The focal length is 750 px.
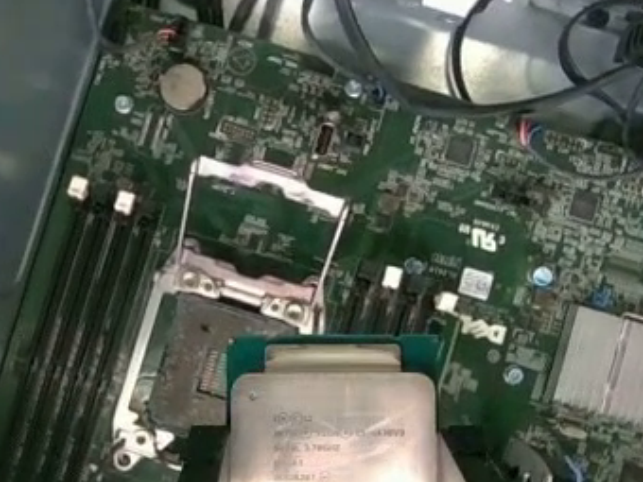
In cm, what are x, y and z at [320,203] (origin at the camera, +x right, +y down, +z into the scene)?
(-0.1, -1.7, 32.5)

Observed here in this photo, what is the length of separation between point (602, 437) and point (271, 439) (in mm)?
219

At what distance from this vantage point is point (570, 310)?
32.6 centimetres

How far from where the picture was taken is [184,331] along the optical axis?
0.32m

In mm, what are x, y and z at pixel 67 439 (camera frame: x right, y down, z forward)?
(-109, 85, 325)

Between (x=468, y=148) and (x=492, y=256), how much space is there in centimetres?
4.8

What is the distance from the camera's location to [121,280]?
32.3 centimetres

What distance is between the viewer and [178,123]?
32.2 cm

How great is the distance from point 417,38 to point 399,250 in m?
0.10

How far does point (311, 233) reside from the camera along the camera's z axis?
326 millimetres

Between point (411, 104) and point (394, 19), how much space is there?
5.3 centimetres

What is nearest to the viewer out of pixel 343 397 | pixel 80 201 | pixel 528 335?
pixel 343 397

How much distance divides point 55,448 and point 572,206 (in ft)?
0.80

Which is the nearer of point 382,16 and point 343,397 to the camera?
point 343,397

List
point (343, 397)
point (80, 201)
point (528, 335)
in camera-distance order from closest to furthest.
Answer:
point (343, 397), point (80, 201), point (528, 335)

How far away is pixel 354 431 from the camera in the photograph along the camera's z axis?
161mm

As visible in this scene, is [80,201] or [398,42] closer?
[80,201]

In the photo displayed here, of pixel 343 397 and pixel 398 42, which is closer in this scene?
pixel 343 397

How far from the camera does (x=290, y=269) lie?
32.6cm

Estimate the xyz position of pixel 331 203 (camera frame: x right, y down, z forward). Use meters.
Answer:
(0.004, -0.017, 0.325)

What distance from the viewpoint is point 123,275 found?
323 mm

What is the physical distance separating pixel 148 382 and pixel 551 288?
0.580ft

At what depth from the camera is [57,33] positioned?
0.27 m
